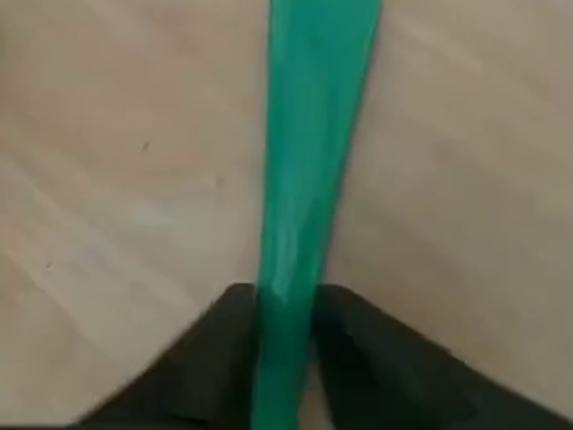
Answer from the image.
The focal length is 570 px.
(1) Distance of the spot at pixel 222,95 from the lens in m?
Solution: 0.094
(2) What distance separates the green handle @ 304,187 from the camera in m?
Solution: 0.090
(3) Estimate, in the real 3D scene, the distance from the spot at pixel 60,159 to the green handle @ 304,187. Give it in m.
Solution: 0.044
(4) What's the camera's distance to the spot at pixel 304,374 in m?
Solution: 0.094
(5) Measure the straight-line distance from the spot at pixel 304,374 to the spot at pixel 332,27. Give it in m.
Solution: 0.057
